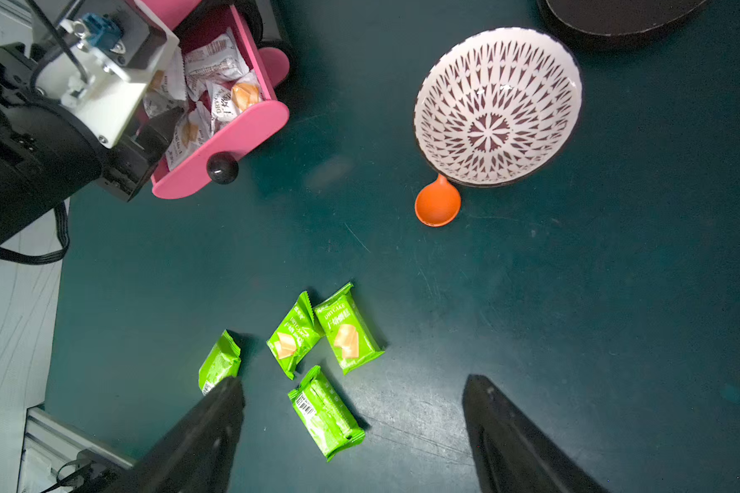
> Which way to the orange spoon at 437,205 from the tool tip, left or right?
It's right for the orange spoon at 437,205.
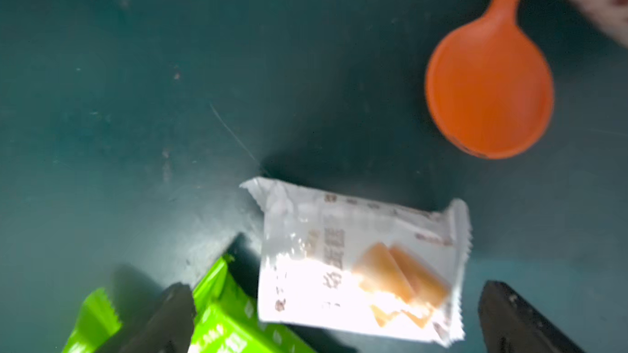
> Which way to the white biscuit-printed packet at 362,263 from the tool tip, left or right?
It's right for the white biscuit-printed packet at 362,263.
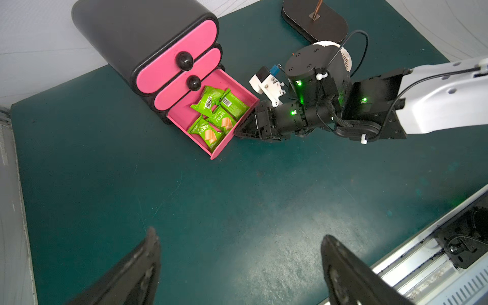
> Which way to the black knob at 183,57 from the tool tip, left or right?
It's left for the black knob at 183,57.
